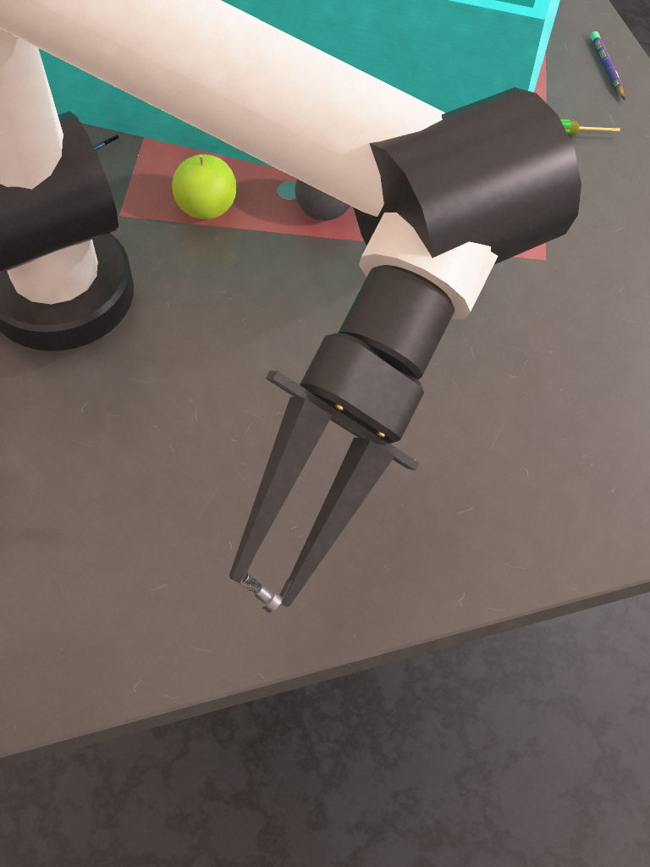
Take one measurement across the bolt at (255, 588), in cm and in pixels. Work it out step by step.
Physical size ≈ 2.8 cm
Edges: (243, 578), (278, 607)
Size in the image = √((278 - 243)² + (607 - 578)²) = 45 px
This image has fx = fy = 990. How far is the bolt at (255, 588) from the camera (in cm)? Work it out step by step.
Depth = focal length × physical size / size in the image = 990 × 2.8 / 45 = 61.6 cm
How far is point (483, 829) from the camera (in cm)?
131.2
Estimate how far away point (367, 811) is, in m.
1.321
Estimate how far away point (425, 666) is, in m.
1.428
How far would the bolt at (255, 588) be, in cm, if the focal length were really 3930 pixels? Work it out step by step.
Depth = focal length × physical size / size in the image = 3930 × 2.8 / 45 = 244.5 cm
